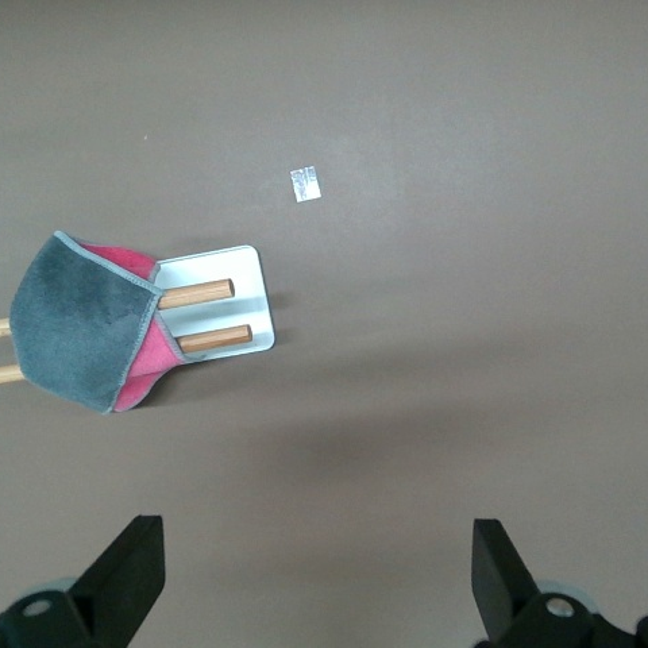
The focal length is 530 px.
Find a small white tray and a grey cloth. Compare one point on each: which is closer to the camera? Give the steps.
Small white tray: at (236, 263), depth: about 51.9 cm
Grey cloth: at (81, 311), depth: about 40.2 cm
Depths: 40.2 < 51.9
Closer to the camera: grey cloth
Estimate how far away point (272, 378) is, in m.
0.538
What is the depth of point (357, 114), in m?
0.504
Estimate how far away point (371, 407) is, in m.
0.541
